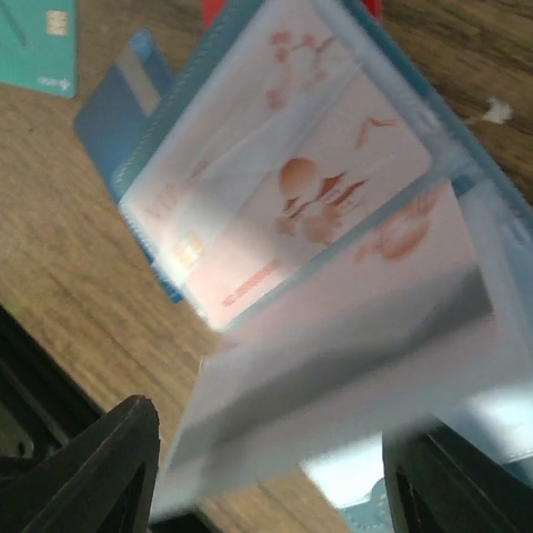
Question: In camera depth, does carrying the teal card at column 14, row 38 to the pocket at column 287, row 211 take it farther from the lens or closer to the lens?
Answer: closer

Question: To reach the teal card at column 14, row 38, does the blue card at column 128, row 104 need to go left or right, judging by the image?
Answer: left

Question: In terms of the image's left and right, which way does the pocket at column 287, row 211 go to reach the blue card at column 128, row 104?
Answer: left

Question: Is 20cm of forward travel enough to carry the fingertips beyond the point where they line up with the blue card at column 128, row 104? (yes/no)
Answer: yes

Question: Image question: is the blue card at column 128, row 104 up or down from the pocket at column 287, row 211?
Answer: up

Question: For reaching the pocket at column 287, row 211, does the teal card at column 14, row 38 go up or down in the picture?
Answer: down

